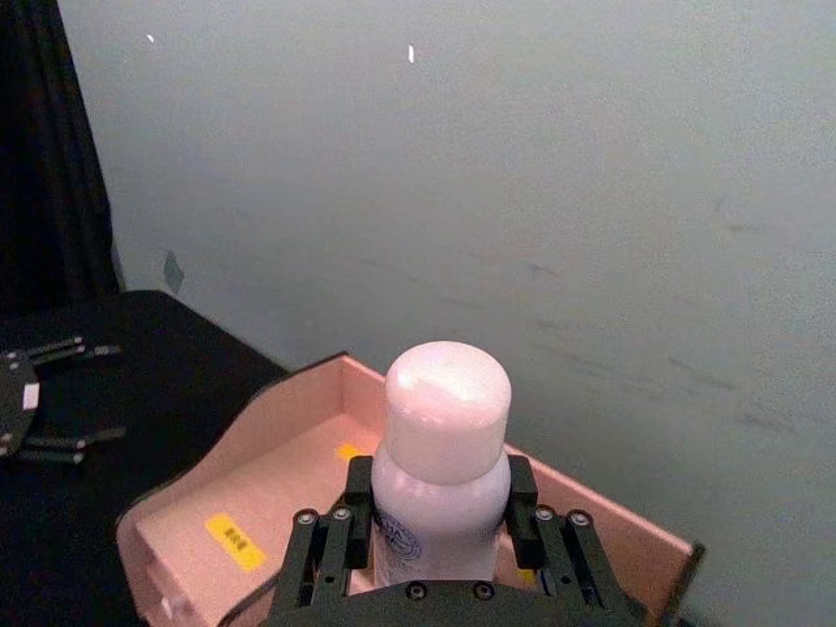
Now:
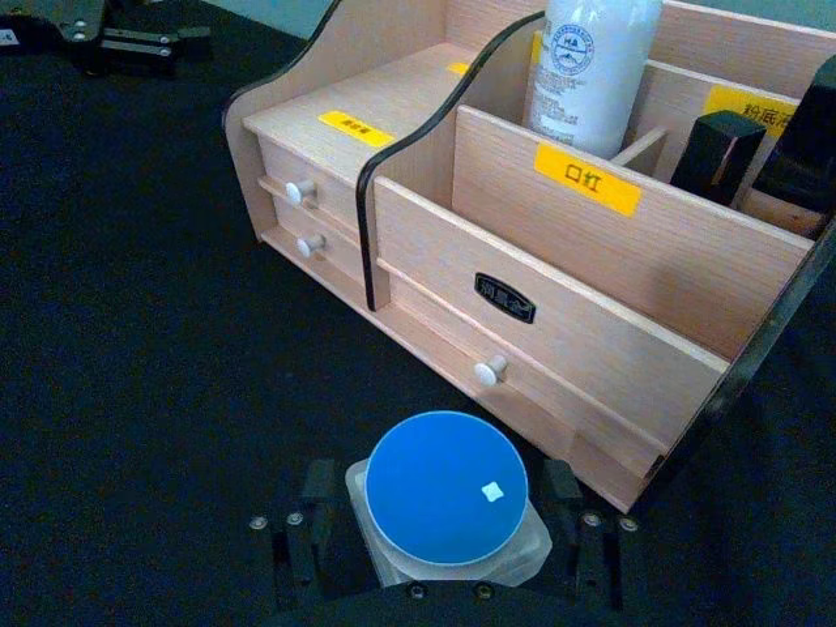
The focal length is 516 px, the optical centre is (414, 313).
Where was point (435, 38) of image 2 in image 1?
[332, 412]
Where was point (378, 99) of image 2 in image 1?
[264, 497]
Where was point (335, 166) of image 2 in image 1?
[203, 602]
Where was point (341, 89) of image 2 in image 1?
[235, 481]
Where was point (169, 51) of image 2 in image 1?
[81, 457]
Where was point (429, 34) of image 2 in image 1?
[325, 411]
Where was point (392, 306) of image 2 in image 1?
out of view
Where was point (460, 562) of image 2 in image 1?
out of view
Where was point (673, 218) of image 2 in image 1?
out of view
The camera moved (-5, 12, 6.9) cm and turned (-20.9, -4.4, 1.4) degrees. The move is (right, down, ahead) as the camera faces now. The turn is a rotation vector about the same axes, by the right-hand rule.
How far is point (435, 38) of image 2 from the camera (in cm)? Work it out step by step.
Match in image 1: (332, 412)
Lens distortion: small
Without the rotation = (332, 412) rotated by (20.9, 4.4, -1.4) degrees = (373, 223)
Shift in y = 223 - 38 = 185 px
Pixels from centre = 223 - 313 = -90 px
Depth = (focal length * move down - pixels from centre * move ahead) / shift = (516 * 12 - (-90) * 6.9) / 185 = (6192 - (-621)) / 185 = 6813 / 185 = 36.8 cm
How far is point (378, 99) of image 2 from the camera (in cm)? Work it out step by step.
Match in image 1: (264, 497)
Lens distortion: small
Without the rotation = (264, 497) rotated by (20.9, 4.4, -1.4) degrees = (316, 303)
Shift in y = 303 - 99 = 204 px
Pixels from centre = 303 - 313 = -10 px
Depth = (focal length * move down - pixels from centre * move ahead) / shift = (516 * 12 - (-10) * 6.9) / 204 = (6192 - (-69)) / 204 = 6261 / 204 = 30.7 cm
